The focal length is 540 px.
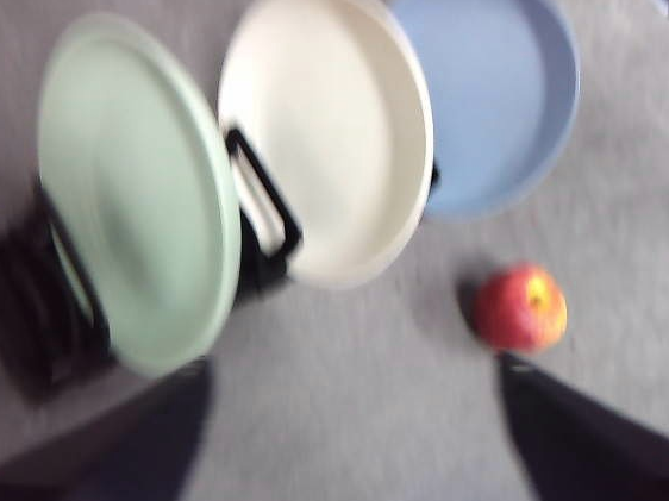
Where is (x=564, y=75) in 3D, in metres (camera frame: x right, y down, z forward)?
(0.174, -0.132, 0.406)

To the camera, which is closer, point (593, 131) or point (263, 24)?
point (263, 24)

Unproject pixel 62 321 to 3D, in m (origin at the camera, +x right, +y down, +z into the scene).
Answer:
(-0.184, 0.049, 0.376)

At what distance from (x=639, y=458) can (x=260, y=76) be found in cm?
39.5

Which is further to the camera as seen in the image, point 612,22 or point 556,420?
point 612,22

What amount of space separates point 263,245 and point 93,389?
0.512 feet

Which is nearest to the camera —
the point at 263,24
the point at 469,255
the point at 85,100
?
the point at 85,100

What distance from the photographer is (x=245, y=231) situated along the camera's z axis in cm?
42.4

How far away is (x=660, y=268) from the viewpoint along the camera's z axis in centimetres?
58.2

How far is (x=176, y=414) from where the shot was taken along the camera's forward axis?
0.359ft

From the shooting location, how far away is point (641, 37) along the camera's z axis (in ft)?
2.44

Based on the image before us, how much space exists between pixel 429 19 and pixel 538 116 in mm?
123

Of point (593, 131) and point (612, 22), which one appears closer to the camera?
point (593, 131)

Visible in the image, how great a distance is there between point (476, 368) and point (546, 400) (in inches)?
15.07

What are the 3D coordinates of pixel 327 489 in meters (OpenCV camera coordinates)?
(-0.005, 0.174, 0.390)

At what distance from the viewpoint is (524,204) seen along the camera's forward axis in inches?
22.26

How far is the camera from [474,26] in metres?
0.44

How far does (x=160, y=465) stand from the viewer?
4.09 inches

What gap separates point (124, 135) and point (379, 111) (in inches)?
6.38

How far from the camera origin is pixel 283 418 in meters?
0.40

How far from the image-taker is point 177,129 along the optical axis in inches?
12.05

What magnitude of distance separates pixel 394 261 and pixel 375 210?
0.14m

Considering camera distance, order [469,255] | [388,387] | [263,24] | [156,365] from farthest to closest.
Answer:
[469,255] → [388,387] → [263,24] → [156,365]
